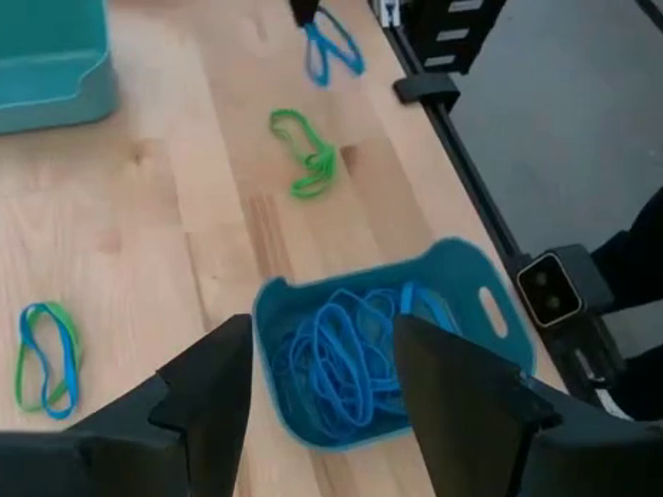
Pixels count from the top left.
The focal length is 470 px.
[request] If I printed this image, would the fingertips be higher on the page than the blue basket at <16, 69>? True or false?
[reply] false
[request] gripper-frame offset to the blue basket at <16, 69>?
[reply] 25.0cm left, 7.7cm up, 34.9cm forward
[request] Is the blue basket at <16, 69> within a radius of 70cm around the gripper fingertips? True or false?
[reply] true
